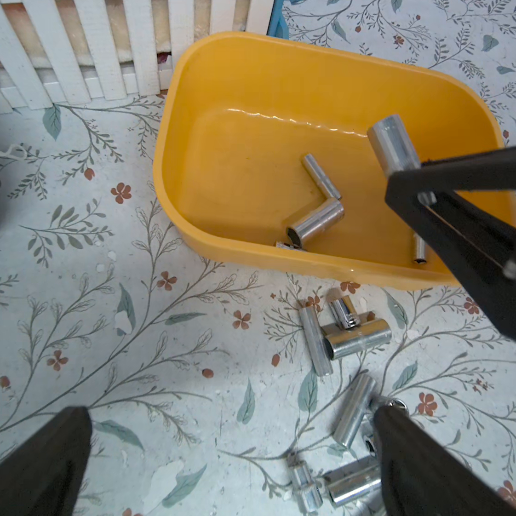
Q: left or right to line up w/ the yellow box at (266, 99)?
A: right
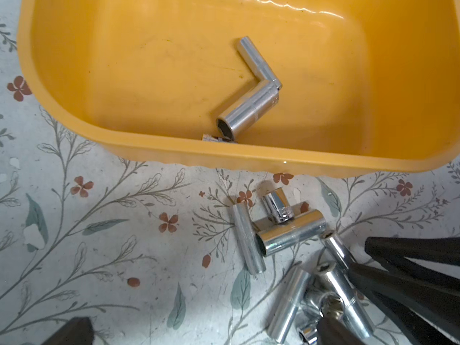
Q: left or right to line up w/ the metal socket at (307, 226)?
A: right
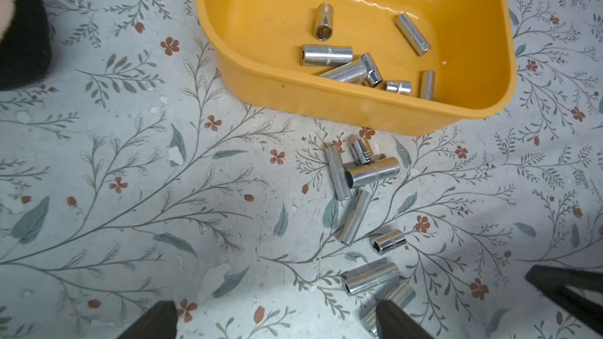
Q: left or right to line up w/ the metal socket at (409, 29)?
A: right
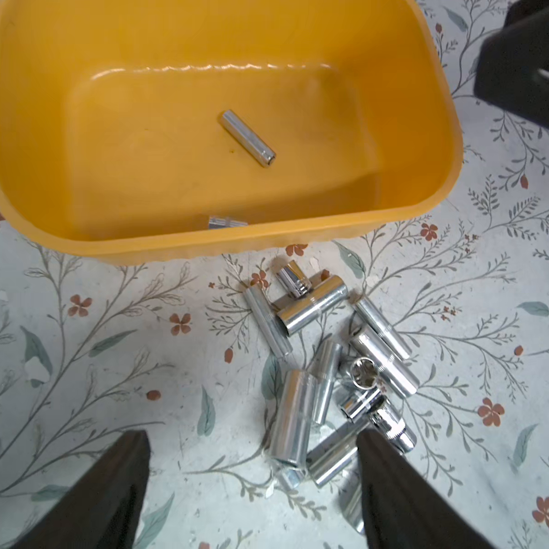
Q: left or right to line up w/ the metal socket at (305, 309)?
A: right
